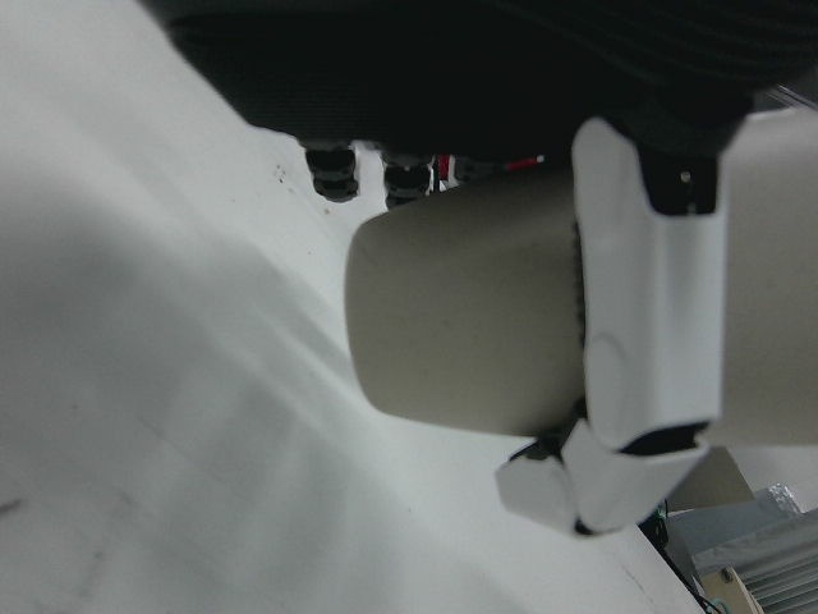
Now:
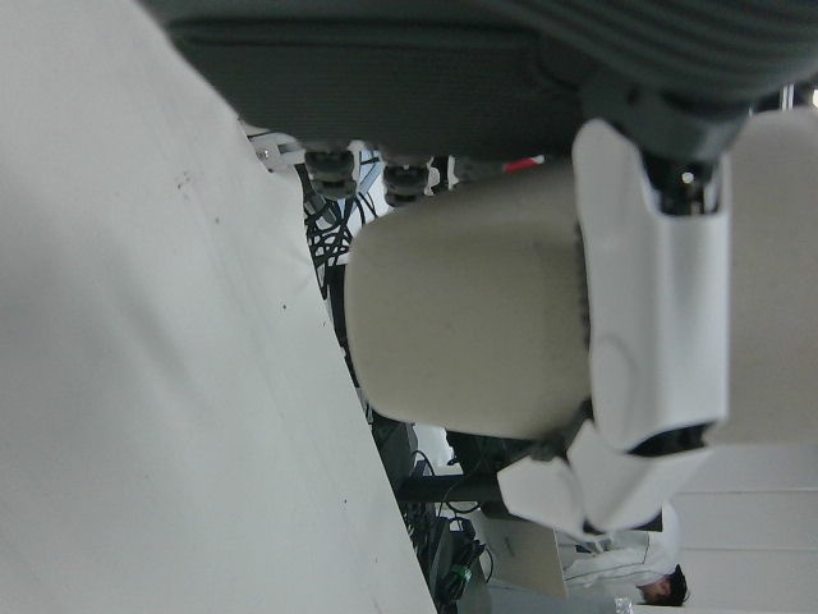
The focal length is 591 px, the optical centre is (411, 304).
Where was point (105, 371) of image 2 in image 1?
[319, 402]
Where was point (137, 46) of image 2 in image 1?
hidden
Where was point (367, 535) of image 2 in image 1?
hidden
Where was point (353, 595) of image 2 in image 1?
[610, 573]
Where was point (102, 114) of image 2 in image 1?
[178, 114]
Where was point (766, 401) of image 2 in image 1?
moved
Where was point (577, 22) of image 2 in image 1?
on the gripper
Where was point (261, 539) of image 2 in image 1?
[523, 543]
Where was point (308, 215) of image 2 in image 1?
hidden
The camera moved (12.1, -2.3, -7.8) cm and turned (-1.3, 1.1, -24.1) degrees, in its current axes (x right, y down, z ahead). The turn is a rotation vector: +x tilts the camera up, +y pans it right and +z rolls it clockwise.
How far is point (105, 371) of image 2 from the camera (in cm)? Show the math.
In image 1: (319, 402)
Lens distortion: small
Corrected for the turn = (319, 402) rotated by (1.3, -1.1, 24.1) degrees = (279, 341)
Shift in x = 279 - 105 = 174 px
Pixels from centre = 279 - 411 = -132 px
Depth = (focal length · move right - pixels from centre · move ahead) / shift = (591 · 12.1 - (-132) · (-7.8)) / 174 = (7151.1 - 1029.6) / 174 = 6121.5 / 174 = 35.2 cm
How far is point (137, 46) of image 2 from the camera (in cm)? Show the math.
In image 1: hidden, so can't triangulate
Estimated depth ≈ 40.0 cm
